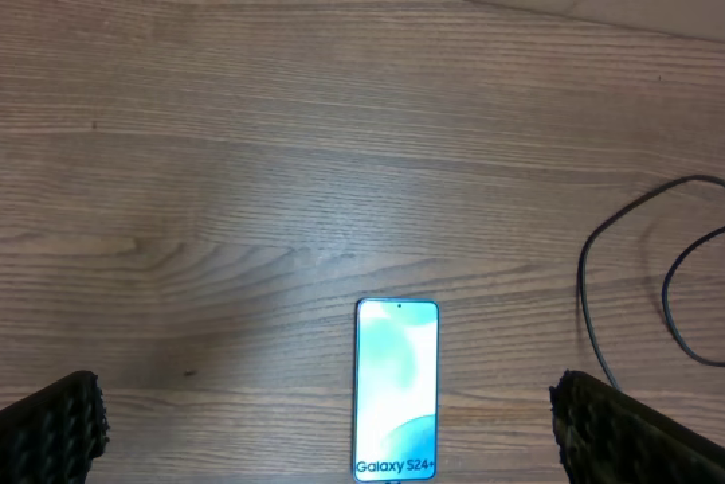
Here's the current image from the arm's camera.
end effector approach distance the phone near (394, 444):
19.1 cm
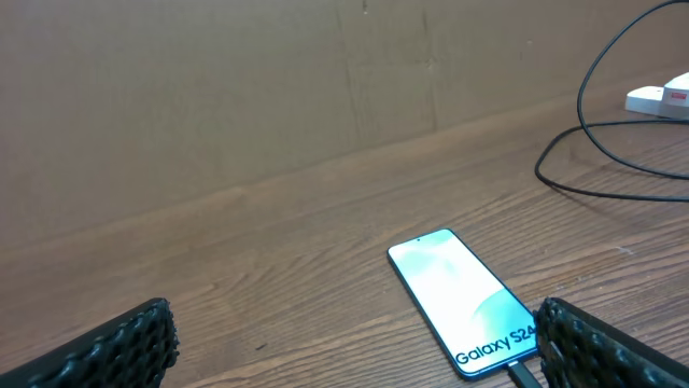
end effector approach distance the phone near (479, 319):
13.2 cm
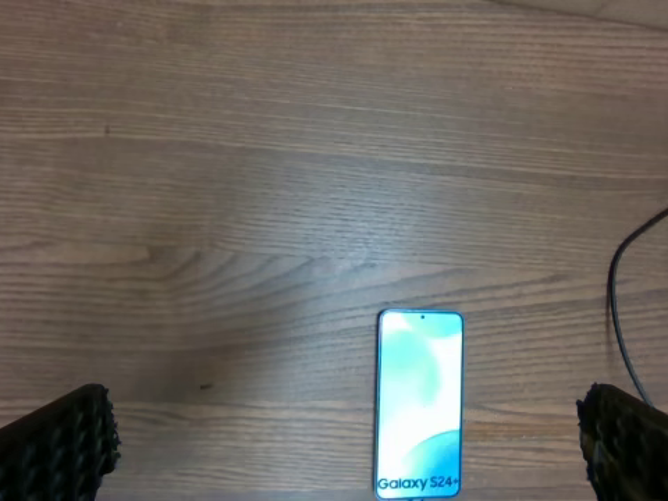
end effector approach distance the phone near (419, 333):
24.3 cm
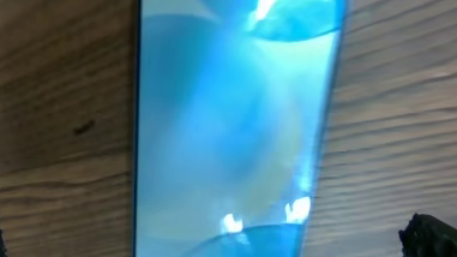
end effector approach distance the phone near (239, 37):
6.7 cm
